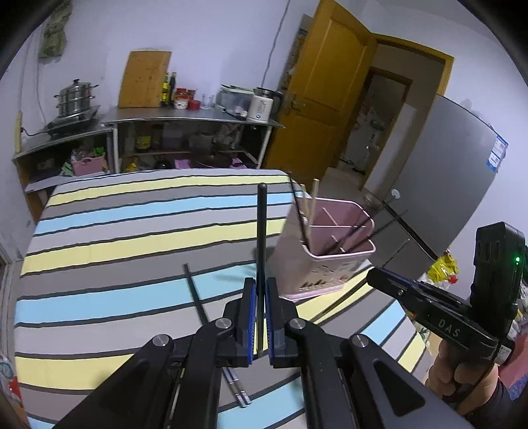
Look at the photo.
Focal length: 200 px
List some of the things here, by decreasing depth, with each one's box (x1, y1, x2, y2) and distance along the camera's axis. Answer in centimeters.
wooden door: [265, 0, 377, 189]; 118.3 cm
white electric kettle: [248, 88, 284, 122]; 112.5 cm
pink plastic basket: [268, 198, 376, 300]; 28.5 cm

